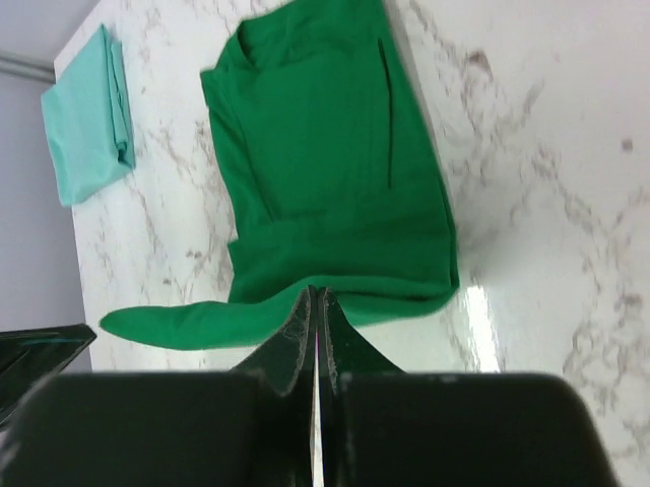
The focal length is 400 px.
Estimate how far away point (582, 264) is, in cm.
22.0
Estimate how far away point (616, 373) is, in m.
0.213
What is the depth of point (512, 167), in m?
0.240
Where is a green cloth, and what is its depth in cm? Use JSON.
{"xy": [86, 116], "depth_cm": 56.5}
